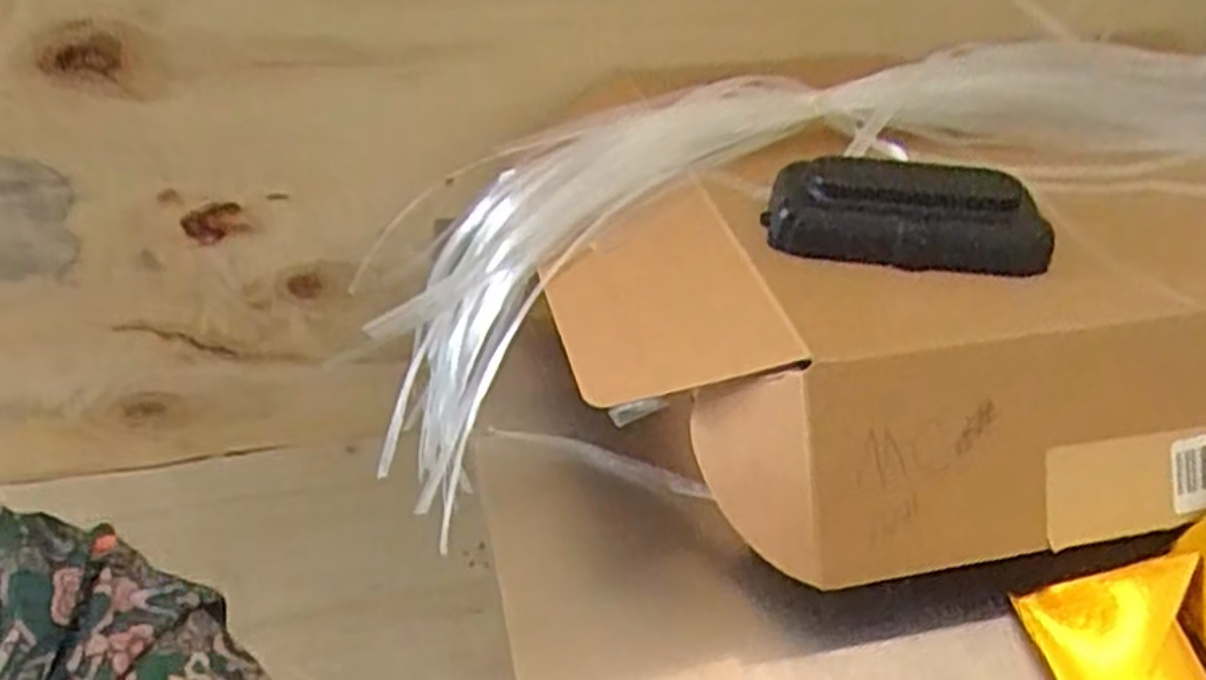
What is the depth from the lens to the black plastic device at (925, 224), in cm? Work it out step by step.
Edges: (766, 205), (1055, 233)
Real span across the line of sight ≈ 11.5 cm
Apparent span = √((1055 − 766)² + (233 − 205)²) = 290 px
Focal length ≈ 1010 px
Distance from the camera = focal length × real span / apparent span = 1010 × 11.5 / 290 = 40.1 cm
